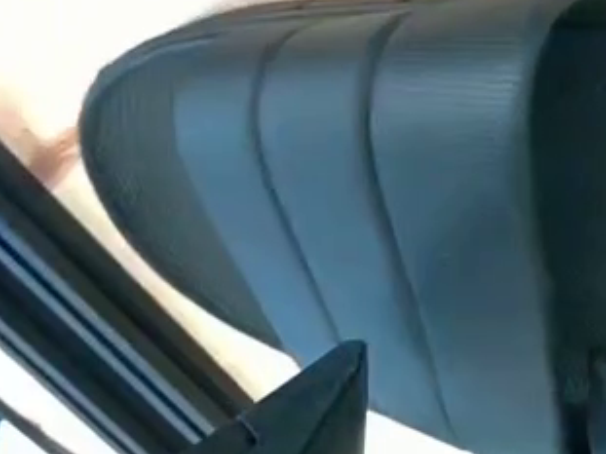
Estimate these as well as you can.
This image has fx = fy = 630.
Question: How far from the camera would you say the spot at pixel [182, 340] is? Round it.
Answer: 27 cm.

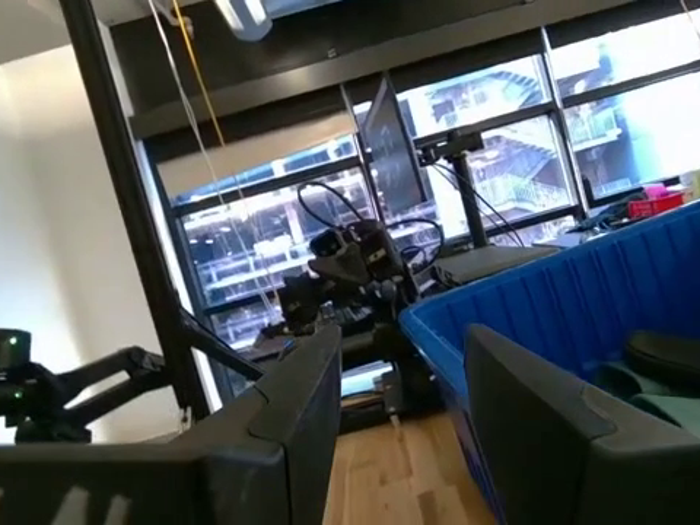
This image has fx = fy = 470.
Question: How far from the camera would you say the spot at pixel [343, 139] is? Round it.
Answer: 370 cm.

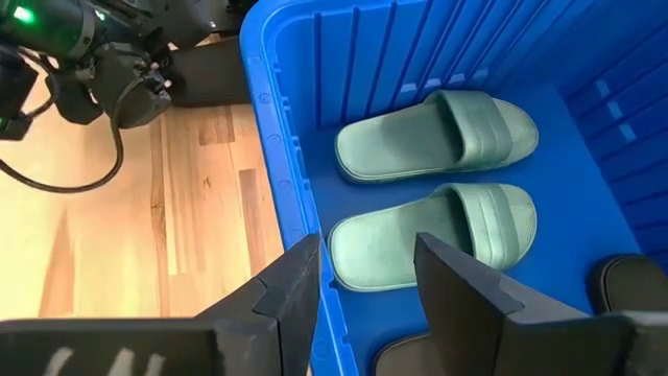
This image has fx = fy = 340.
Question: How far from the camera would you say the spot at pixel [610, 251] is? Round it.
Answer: 41 cm.

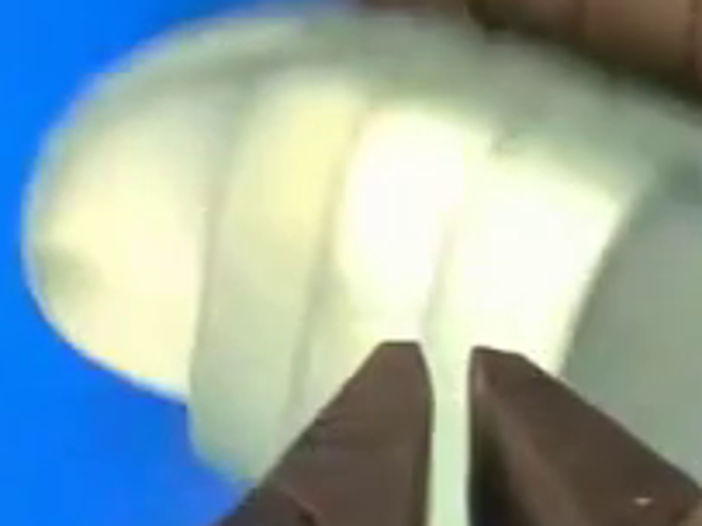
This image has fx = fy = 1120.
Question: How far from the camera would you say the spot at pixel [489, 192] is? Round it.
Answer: 18 cm.

